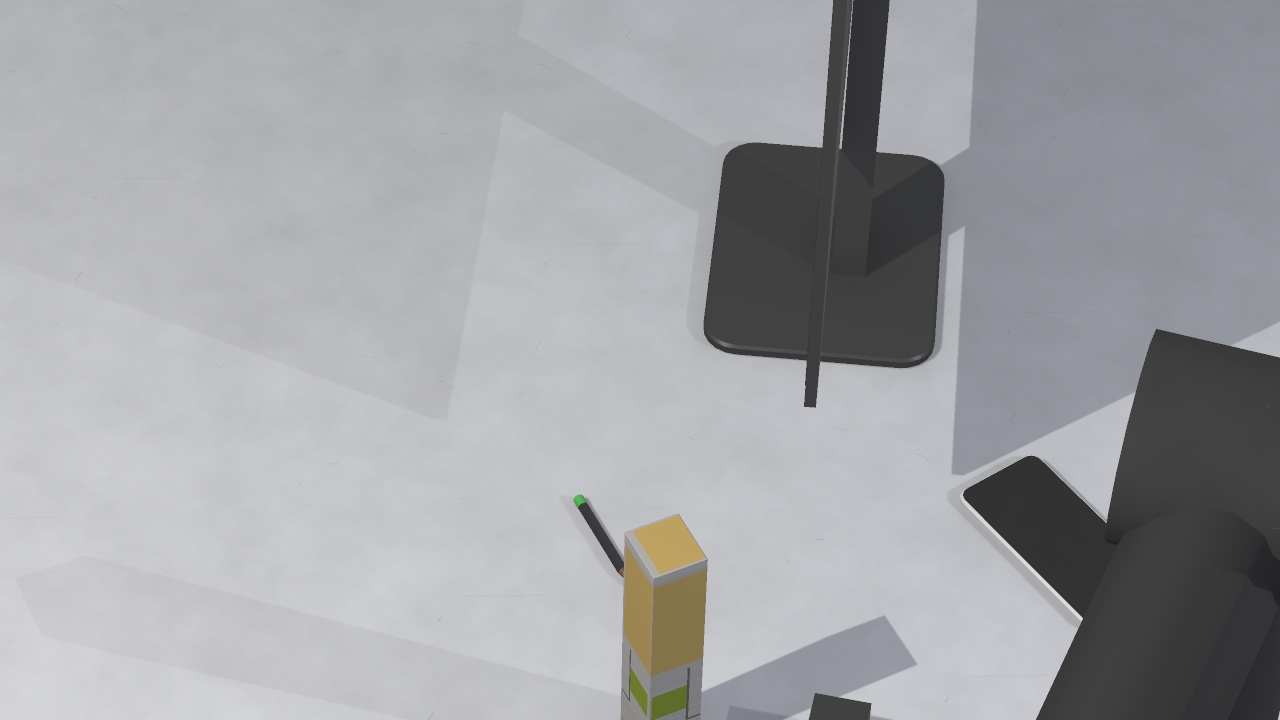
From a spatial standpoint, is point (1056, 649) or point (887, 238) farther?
point (887, 238)

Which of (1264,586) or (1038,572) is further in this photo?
(1038,572)

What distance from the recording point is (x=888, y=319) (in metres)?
2.657

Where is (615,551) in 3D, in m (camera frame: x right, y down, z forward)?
(-0.017, 0.133, 2.503)

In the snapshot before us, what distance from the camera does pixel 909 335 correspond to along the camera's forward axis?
2.646 metres

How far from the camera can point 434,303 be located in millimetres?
2674

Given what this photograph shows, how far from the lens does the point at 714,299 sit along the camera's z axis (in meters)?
2.668

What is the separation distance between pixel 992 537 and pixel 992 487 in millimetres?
41

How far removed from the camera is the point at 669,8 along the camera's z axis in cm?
290.4

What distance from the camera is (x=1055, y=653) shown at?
8.063ft

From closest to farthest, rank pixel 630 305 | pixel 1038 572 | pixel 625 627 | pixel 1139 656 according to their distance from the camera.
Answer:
pixel 1139 656
pixel 625 627
pixel 1038 572
pixel 630 305

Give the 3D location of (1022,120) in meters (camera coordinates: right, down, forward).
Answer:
(0.298, -0.187, 2.821)

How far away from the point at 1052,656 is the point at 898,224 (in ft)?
1.361

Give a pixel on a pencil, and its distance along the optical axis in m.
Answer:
(599,533), 2.514 m

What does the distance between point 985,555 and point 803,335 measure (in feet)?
0.768

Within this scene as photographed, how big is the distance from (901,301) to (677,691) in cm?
45.6

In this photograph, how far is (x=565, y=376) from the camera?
8.615ft

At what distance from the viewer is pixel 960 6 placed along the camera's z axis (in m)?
2.912
